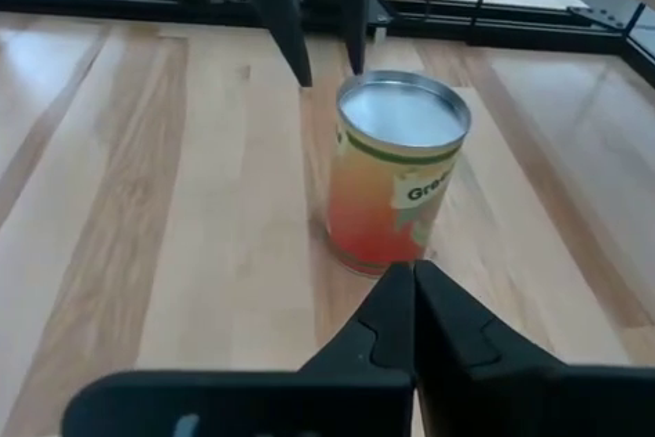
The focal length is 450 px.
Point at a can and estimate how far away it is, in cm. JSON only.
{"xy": [405, 118], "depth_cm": 21.7}
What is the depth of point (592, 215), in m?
0.337
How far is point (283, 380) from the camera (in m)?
0.034
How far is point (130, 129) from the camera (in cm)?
33.8
